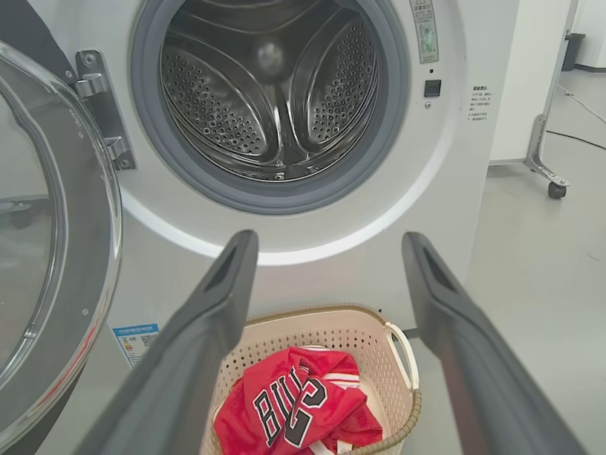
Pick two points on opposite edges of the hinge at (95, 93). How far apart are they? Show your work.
Real size ≈ 12.8 cm
Edge pixels: (82, 51), (120, 170)
Size in pixels = √((120 - 82)² + (170 - 51)²) = 125 px
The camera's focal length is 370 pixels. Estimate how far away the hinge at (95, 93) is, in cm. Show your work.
Distance from the camera = focal length × real size / size in pixels = 370 × 12.8 / 125 = 37.9 cm
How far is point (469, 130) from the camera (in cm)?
46.1
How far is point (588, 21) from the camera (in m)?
2.750
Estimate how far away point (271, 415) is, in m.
0.436
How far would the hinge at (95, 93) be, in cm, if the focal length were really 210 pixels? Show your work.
Distance from the camera = focal length × real size / size in pixels = 210 × 12.8 / 125 = 21.5 cm
